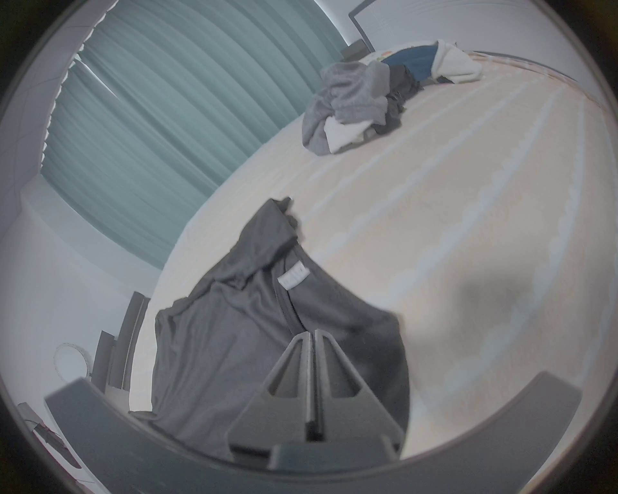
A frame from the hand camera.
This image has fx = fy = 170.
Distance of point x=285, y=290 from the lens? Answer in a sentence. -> From the viewpoint of this photo, point x=285, y=290 is 17.1 cm away.
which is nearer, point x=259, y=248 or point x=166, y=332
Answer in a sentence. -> Checking point x=259, y=248 against point x=166, y=332, the one with less depth is point x=259, y=248.
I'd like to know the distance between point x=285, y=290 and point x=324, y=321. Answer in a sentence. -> As the crow flies, point x=285, y=290 to point x=324, y=321 is 5.6 cm.
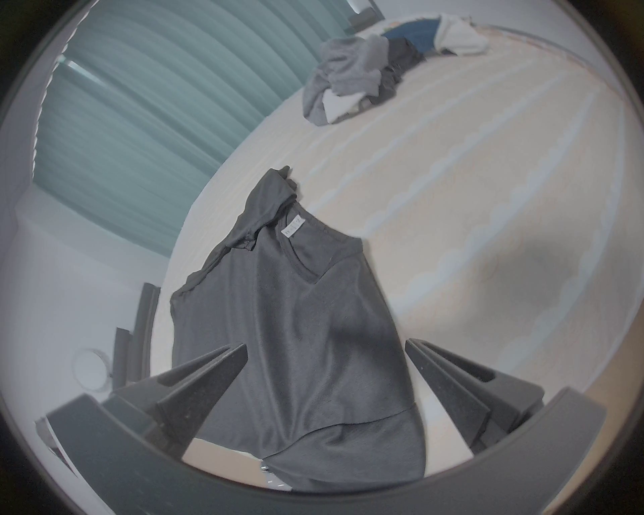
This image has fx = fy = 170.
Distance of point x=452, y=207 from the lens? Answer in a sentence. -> From the viewpoint of this photo, point x=452, y=207 is 11.5 cm away.
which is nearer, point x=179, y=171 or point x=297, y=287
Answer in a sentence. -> Checking point x=179, y=171 against point x=297, y=287, the one with less depth is point x=297, y=287.
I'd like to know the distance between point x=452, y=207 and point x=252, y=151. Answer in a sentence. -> As the crow flies, point x=452, y=207 to point x=252, y=151 is 71.4 cm.
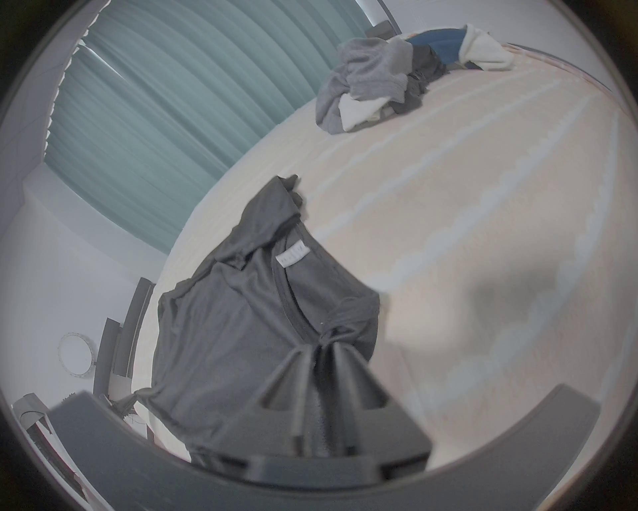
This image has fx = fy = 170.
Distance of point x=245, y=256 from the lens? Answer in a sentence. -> From the viewpoint of this photo, point x=245, y=256 is 19.9 cm away.
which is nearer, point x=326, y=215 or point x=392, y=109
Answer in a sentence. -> Checking point x=326, y=215 against point x=392, y=109, the one with less depth is point x=326, y=215.
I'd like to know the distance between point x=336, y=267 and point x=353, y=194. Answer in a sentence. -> As the crow flies, point x=336, y=267 to point x=353, y=194 is 8.2 cm.
